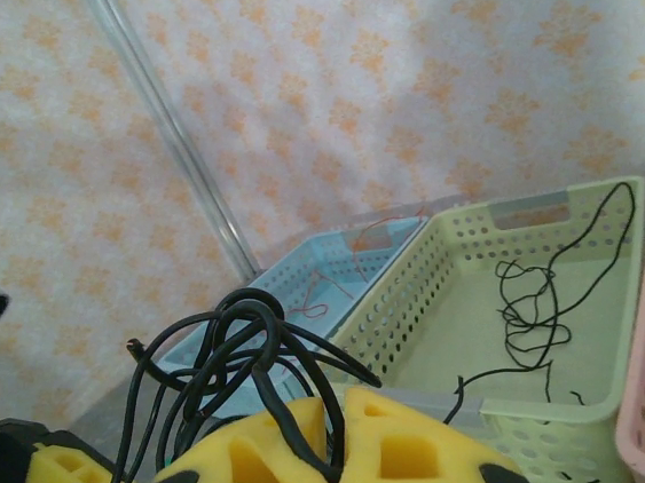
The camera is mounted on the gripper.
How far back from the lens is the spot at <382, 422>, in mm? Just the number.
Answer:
75
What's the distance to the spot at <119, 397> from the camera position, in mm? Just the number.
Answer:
655
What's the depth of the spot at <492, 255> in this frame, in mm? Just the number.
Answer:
506
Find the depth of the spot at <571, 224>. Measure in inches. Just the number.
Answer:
17.4
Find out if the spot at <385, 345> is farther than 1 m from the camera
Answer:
no
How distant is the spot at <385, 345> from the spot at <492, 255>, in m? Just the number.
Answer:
0.181
